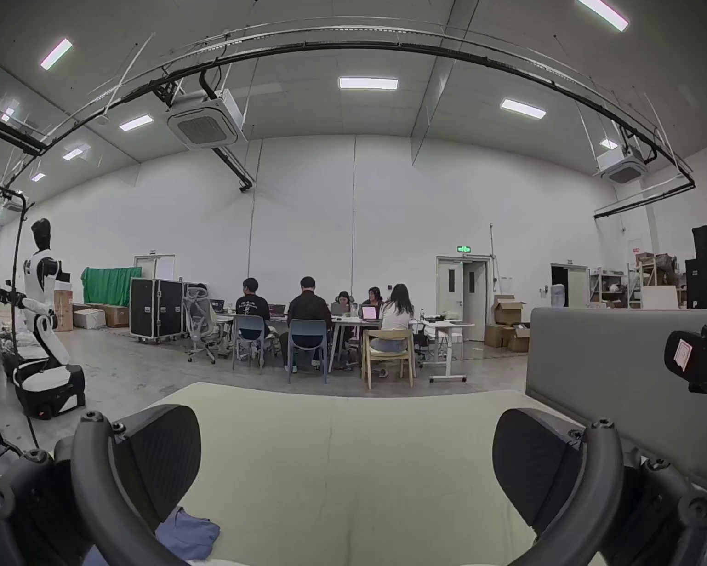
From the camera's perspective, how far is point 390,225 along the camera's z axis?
6.25 metres

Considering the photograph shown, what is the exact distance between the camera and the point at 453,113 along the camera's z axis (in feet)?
17.28

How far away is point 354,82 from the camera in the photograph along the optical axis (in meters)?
4.41

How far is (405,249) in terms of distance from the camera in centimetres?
621.0

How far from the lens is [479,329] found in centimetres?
632.8

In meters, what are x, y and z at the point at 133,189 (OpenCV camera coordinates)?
(-7.181, -3.077, 6.207)

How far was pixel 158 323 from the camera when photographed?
4.14 meters

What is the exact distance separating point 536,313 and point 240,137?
4047 mm

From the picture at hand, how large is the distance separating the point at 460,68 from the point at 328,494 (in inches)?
245.04

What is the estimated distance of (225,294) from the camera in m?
6.09

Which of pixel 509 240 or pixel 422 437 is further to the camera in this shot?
pixel 509 240

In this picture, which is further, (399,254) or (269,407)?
(399,254)

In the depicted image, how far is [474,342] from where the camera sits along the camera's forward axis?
6.11 m

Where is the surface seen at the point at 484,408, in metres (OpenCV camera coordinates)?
(0.670, 0.640, 1.131)

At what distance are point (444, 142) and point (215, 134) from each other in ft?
19.64

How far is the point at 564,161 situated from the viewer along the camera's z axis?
245.42 inches

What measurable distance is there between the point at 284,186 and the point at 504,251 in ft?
19.80

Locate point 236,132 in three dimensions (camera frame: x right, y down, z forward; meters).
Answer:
(-1.654, -2.134, 3.064)

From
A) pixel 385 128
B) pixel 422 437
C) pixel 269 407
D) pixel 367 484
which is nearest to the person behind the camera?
pixel 367 484

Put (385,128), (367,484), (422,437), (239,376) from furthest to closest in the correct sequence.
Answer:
1. (385,128)
2. (239,376)
3. (422,437)
4. (367,484)

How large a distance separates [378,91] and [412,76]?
2.882 feet

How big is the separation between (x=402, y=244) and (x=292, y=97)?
4392mm

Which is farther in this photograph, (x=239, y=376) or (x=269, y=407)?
(x=239, y=376)
